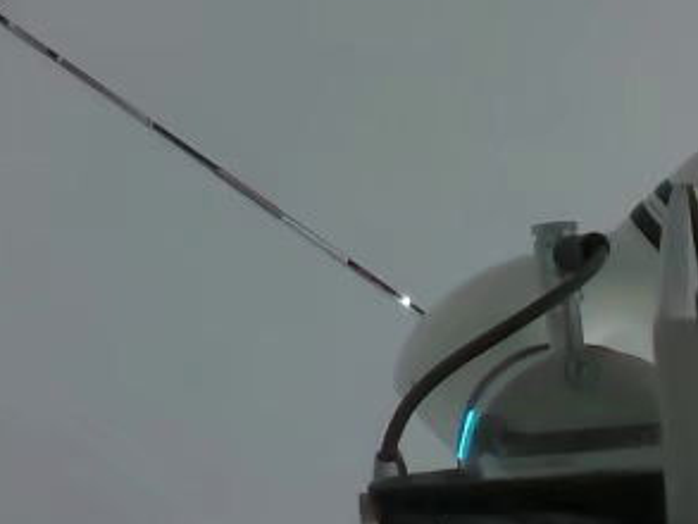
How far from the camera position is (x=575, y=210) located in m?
0.766

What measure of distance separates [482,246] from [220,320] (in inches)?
5.77

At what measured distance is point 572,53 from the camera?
29.63 inches

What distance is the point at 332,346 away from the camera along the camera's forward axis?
0.782 metres

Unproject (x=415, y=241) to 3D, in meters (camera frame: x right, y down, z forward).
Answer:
(0.036, -0.011, 0.771)

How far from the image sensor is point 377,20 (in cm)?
75.2

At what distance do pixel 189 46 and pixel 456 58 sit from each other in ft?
0.462

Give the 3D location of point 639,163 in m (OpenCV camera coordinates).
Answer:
(0.154, -0.052, 0.761)

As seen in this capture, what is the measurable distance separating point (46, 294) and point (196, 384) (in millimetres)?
94

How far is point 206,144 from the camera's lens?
2.509ft

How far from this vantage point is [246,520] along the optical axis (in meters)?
0.797

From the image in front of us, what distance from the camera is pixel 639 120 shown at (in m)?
0.758

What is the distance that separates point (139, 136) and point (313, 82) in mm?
97

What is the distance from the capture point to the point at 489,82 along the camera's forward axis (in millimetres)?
756

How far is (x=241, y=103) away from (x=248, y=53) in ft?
0.088

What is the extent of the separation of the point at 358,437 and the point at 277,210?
13.2 cm

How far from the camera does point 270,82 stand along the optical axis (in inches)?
29.87

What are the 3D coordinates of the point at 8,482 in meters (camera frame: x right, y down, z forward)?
(-0.184, 0.119, 0.794)
